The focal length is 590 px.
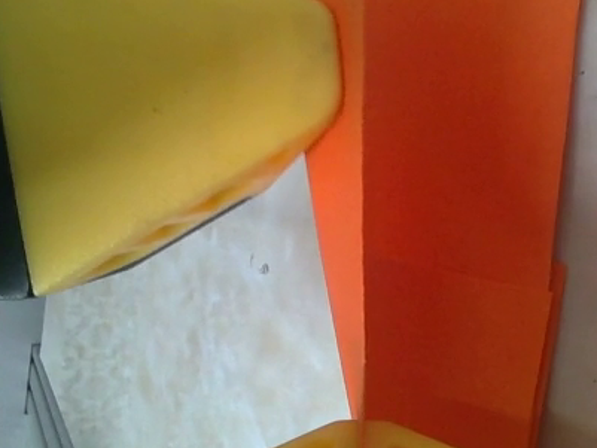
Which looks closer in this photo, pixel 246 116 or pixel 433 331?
pixel 246 116

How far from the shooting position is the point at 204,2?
0.08 metres

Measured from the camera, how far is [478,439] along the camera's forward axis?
98mm

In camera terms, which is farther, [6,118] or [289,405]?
[289,405]

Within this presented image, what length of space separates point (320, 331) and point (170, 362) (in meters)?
0.12

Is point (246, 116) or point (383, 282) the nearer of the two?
point (246, 116)

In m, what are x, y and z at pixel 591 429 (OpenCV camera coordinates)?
(0.046, 0.032, 0.087)

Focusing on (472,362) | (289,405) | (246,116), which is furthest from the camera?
(289,405)

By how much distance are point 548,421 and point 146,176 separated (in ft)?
0.25

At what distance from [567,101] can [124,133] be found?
0.230 ft

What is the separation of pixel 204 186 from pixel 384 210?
0.129 feet

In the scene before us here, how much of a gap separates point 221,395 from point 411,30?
14.7cm

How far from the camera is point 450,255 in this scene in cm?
10.4

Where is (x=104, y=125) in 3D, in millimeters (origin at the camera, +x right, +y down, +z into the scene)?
(-26, -13, 83)

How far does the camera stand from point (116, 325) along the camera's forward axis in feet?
1.10

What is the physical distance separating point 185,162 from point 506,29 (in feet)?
0.20

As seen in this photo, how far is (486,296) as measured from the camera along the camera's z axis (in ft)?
0.33

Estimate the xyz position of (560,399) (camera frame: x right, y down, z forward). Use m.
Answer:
(0.043, 0.029, 0.092)

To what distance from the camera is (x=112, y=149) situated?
84mm

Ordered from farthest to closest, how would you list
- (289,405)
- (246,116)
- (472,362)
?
1. (289,405)
2. (472,362)
3. (246,116)

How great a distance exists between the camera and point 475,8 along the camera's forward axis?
10.2 centimetres

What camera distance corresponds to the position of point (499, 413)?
96 millimetres

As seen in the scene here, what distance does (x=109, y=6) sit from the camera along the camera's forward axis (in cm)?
8.1
